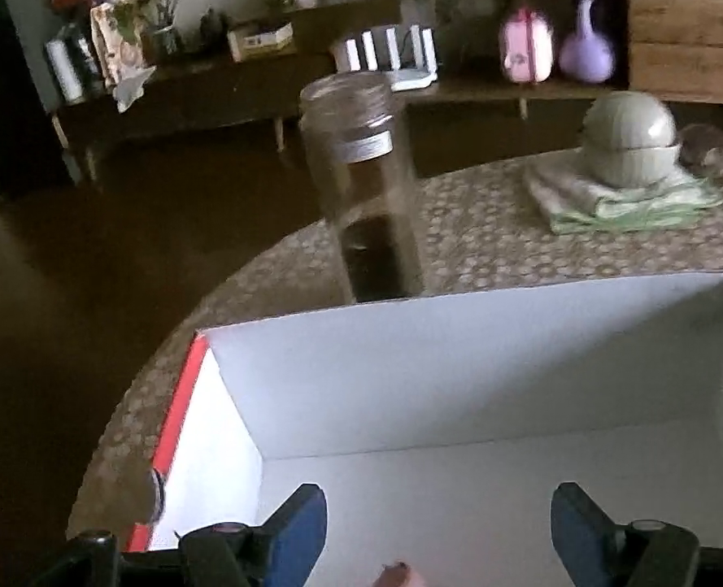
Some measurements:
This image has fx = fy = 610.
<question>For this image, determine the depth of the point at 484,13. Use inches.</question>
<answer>70.5 in</answer>
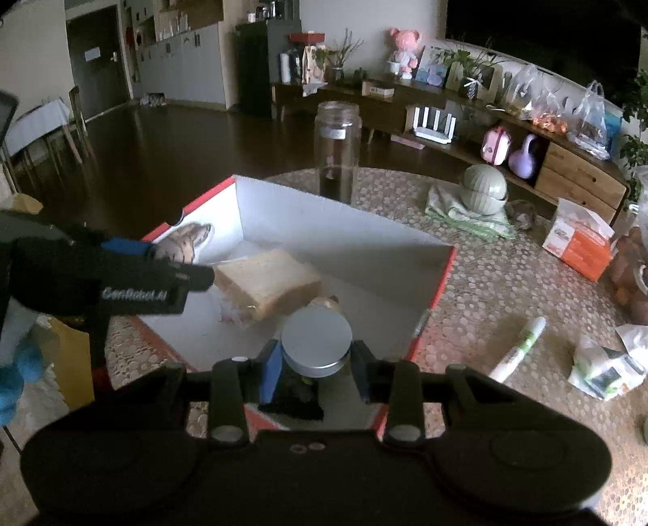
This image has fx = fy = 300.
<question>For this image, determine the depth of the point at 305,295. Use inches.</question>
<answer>12.9 in</answer>
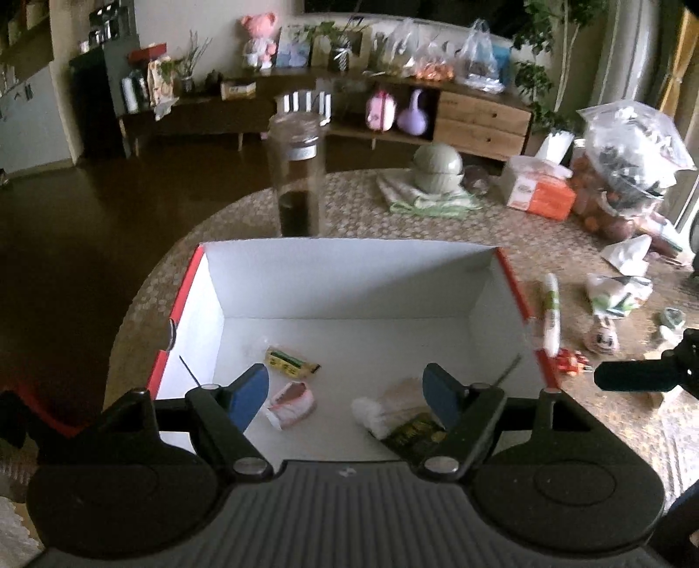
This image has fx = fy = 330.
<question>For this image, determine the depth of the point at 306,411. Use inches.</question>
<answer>10.5 in</answer>
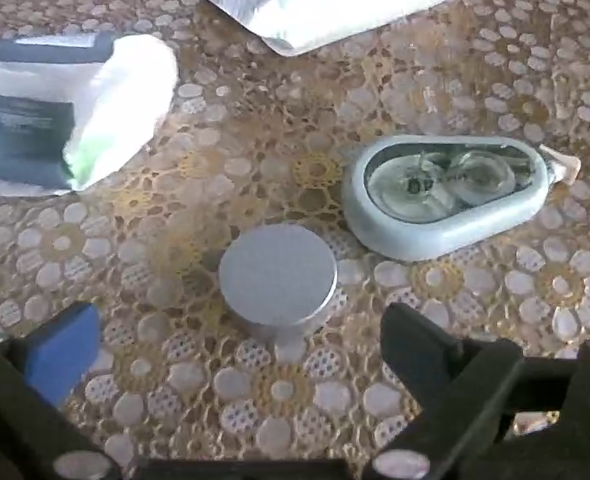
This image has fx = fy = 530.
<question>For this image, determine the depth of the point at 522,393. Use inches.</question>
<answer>3.4 in</answer>
